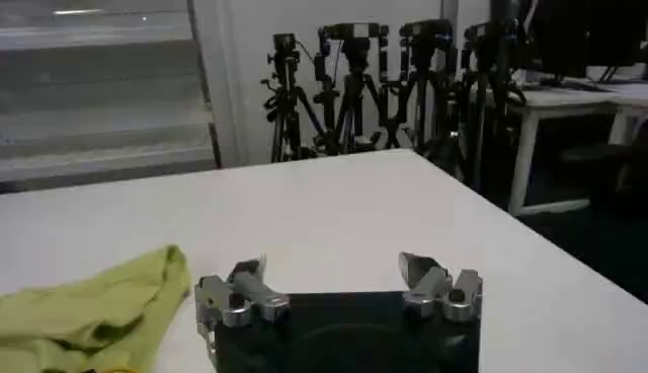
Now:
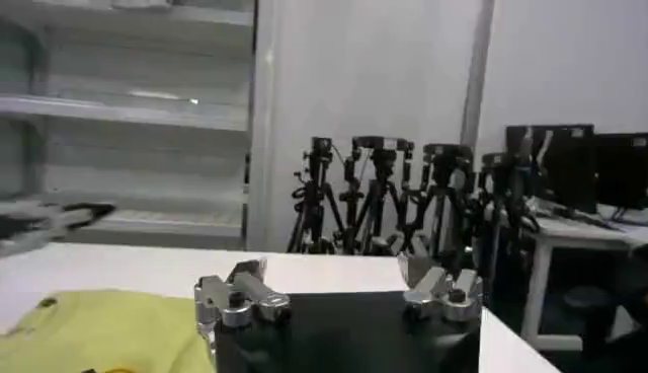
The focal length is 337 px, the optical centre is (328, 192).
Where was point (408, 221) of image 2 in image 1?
[390, 115]
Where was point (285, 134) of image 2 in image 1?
[243, 38]
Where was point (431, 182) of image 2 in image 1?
[411, 69]
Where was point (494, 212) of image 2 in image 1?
[479, 92]
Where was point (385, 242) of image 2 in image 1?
[368, 141]
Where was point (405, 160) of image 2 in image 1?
[380, 48]
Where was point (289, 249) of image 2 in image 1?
[270, 162]
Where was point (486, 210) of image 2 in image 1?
[470, 91]
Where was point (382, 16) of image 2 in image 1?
out of view
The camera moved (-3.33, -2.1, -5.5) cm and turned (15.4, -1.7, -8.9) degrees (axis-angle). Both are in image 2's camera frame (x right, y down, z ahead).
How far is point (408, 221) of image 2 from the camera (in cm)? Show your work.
In image 1: (390, 115)
Lens distortion: small
Without the rotation = (390, 115) rotated by (-15.4, 1.7, 8.9) degrees = (403, 217)
Shift in x = 403 - 408 = -5 px, too small to triangulate
Estimated depth ≈ 156.7 cm
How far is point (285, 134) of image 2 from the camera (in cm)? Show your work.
In image 1: (243, 38)
Lens distortion: small
Without the rotation = (243, 38) rotated by (-15.4, 1.7, 8.9) degrees = (276, 129)
Shift in x = 276 - 285 = -9 px, too small to triangulate
Estimated depth ≈ 171.0 cm
